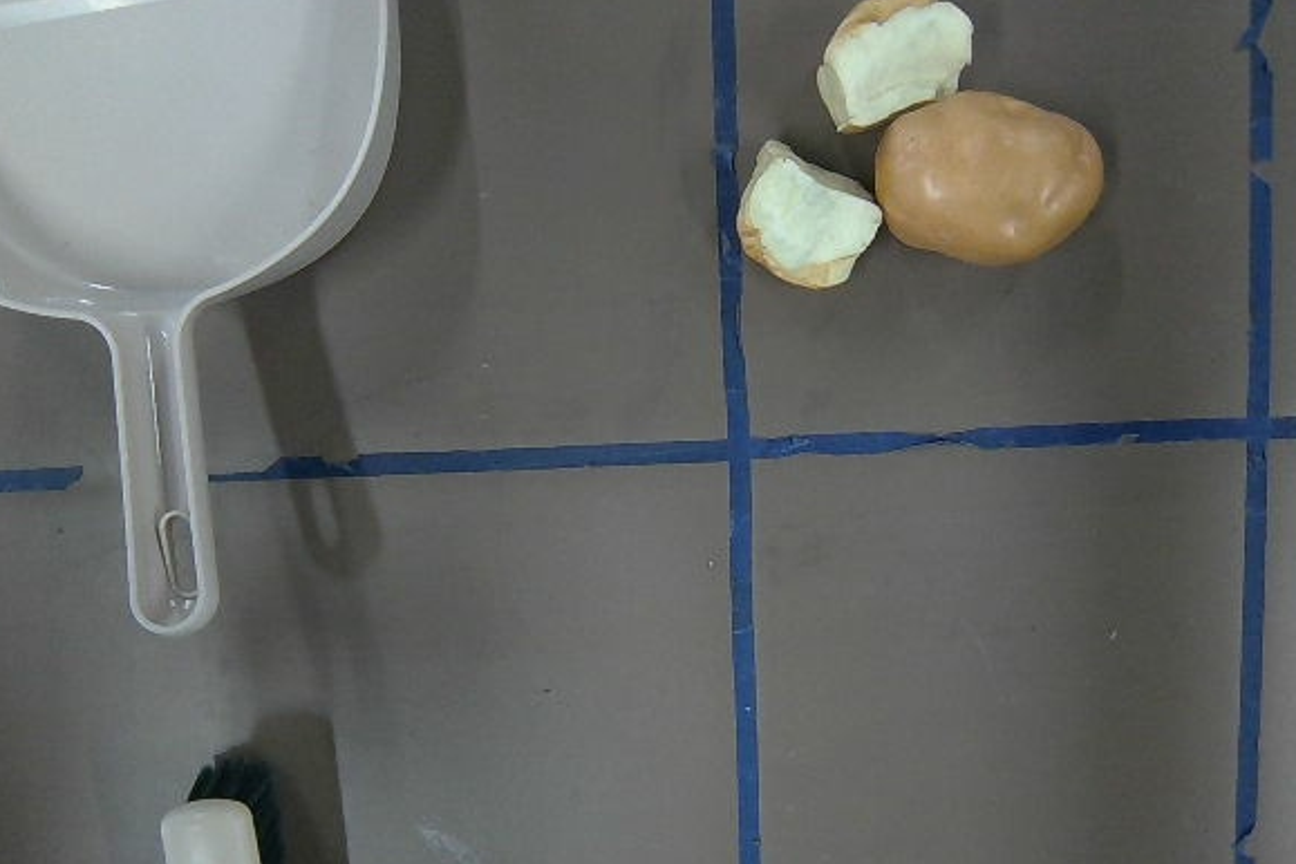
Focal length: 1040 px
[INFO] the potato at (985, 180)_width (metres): 0.092
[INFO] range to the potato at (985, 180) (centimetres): 42.5
